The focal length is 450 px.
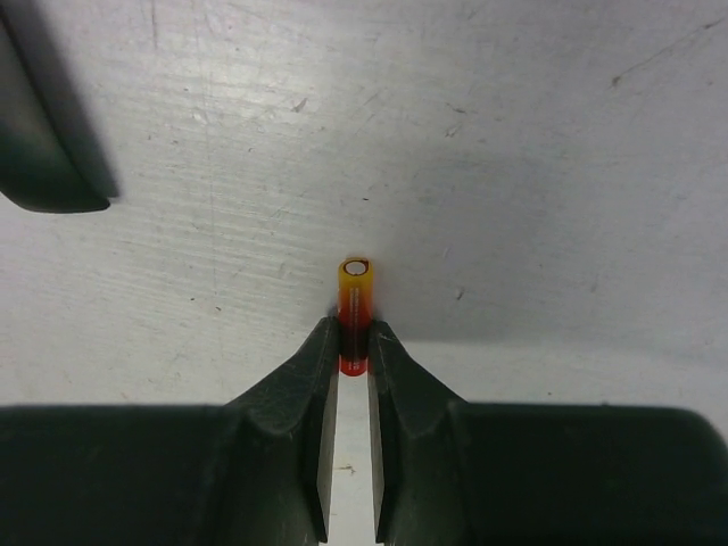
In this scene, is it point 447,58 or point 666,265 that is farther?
point 666,265

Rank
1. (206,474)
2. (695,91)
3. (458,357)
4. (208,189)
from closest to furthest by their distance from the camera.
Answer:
(206,474) < (695,91) < (208,189) < (458,357)

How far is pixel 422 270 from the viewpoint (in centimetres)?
13.2

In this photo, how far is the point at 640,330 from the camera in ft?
0.45

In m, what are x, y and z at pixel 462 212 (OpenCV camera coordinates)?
(0.027, -0.016, 0.119)

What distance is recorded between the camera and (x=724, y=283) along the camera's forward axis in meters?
0.12

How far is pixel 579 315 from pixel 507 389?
0.133 ft

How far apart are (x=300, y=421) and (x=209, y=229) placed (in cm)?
8.4

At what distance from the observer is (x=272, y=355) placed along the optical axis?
6.37 inches

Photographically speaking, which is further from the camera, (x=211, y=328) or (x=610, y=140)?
(x=211, y=328)

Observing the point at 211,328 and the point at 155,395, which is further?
the point at 155,395

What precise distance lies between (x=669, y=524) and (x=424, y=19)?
0.09 m

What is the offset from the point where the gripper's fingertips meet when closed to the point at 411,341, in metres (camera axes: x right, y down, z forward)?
(0.019, 0.005, 0.001)

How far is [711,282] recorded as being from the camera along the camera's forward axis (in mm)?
125

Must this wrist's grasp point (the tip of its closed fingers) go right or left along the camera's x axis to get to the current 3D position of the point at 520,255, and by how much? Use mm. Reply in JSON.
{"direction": "right", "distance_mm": 47}

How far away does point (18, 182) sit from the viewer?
11.4cm

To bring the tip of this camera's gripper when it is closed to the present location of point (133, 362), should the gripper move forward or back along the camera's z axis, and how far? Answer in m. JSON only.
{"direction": "forward", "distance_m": 0.024}

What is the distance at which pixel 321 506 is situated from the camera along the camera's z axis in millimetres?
82

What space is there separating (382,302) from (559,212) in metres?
0.06

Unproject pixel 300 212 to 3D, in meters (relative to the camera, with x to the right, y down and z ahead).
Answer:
(-0.017, -0.016, 0.124)

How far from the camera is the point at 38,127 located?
102mm

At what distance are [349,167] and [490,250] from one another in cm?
4.6

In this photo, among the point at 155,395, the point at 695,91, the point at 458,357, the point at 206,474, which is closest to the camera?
the point at 206,474

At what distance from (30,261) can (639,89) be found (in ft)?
0.59

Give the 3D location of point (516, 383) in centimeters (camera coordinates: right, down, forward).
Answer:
(5.5, 4.0, 15.9)

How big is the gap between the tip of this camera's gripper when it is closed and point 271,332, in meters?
0.03

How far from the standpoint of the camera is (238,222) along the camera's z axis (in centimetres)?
12.8
